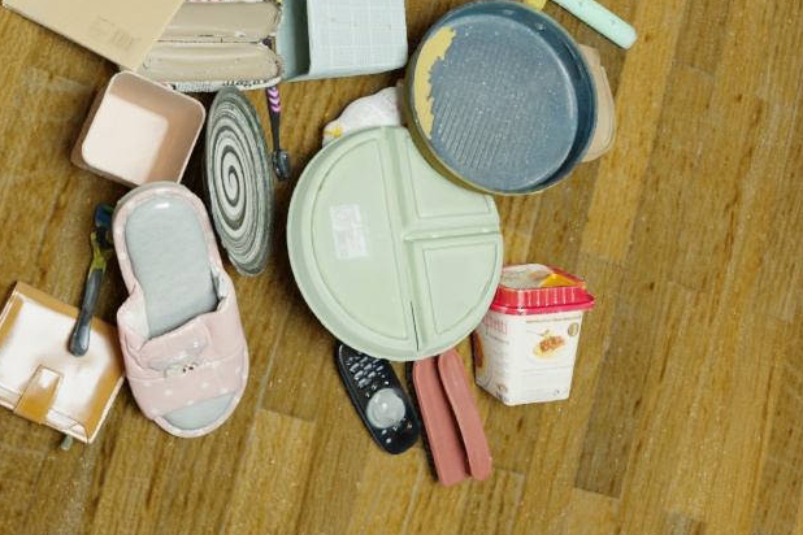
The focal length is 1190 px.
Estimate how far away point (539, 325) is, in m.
1.180
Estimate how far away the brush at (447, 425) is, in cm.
121.4
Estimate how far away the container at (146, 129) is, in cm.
108.8
